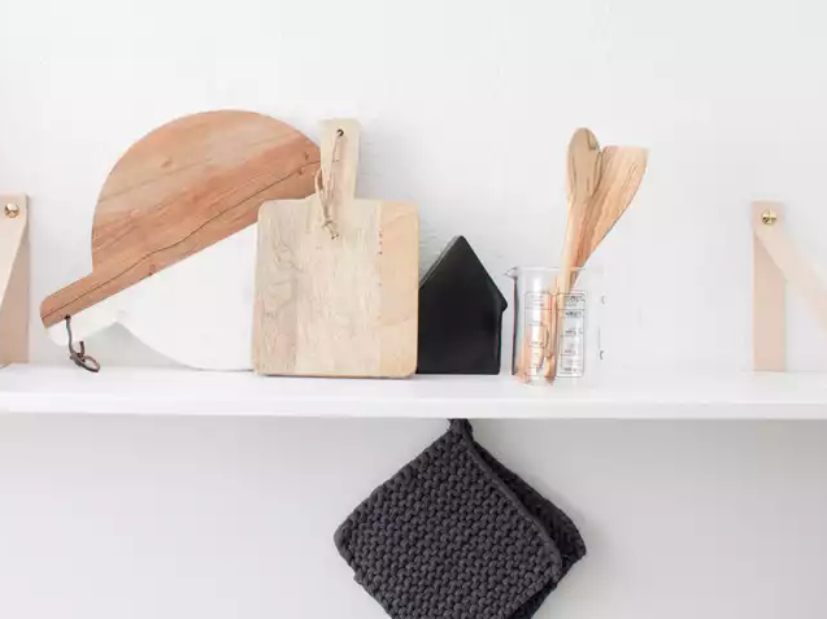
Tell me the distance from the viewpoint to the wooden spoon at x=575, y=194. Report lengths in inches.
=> 53.9in.
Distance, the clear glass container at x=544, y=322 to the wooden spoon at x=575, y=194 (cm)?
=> 15.1cm.
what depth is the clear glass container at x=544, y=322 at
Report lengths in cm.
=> 137.8cm.
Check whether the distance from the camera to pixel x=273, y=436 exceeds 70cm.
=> Yes.
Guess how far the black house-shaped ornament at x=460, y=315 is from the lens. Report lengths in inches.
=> 56.9in.
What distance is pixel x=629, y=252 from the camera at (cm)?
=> 151.2cm.
